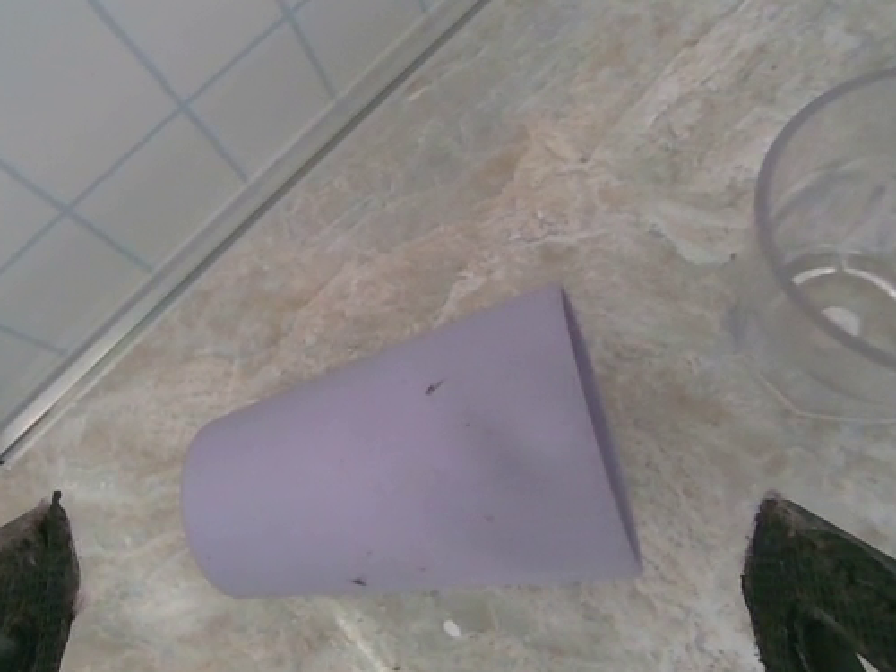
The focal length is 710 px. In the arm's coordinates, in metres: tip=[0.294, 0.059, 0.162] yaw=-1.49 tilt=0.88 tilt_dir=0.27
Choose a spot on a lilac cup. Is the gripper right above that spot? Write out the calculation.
Lilac cup: pixel (414, 468)
Going straight down, the gripper lands at: (489, 557)
Error right in the picture ≈ -0.017 m
Error up in the picture ≈ 0.021 m
Picture right, in the arm's axes = (cos(yaw), sin(yaw)) = (cos(-1.49), sin(-1.49)) = (0.081, -0.997)
Picture up, in the arm's axes = (-sin(yaw), cos(yaw)) = (0.997, 0.081)
Move = error right × picture right + error up × picture up = -0.017 × (0.081, -0.997) + 0.021 × (0.997, 0.081) = (0.020, 0.019) m
Target = tip + move = (0.294, 0.059) + (0.020, 0.019) = (0.314, 0.078) m
Distance to move = √(0.020² + 0.019²) = 0.028 m
Lined up (within 0.02 m)? 0.028 ≥ 0.02, so no
